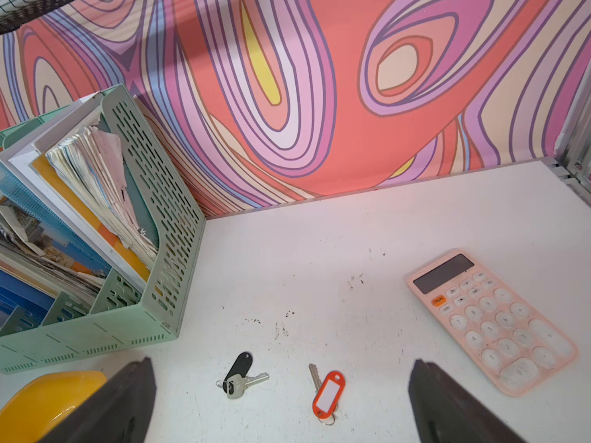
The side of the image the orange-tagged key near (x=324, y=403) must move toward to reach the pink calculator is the right.
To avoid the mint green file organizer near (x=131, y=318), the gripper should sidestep right.
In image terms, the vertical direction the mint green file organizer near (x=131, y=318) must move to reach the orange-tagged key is down.
